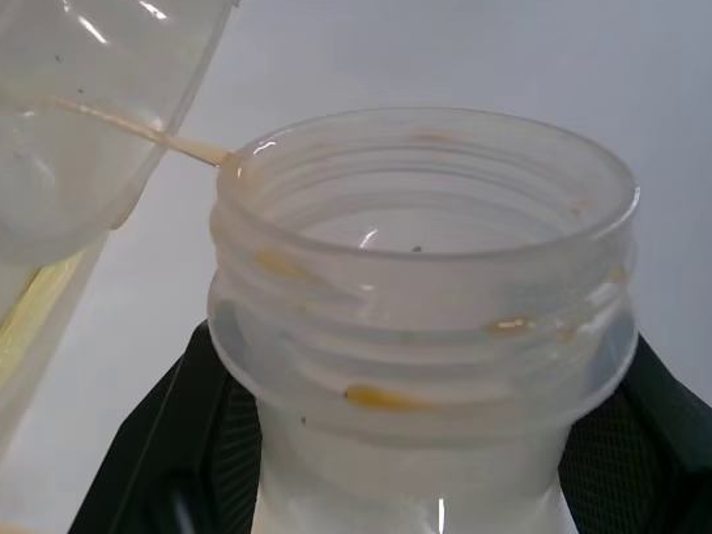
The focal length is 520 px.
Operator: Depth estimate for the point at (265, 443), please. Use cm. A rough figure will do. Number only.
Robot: 7
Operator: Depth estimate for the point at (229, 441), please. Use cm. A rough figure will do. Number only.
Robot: 6
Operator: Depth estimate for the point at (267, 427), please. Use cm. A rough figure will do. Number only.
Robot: 7
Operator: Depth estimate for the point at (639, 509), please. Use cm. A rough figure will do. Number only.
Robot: 7
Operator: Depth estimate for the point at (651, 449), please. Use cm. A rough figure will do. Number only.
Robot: 6
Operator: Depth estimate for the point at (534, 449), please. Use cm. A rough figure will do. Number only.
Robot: 7
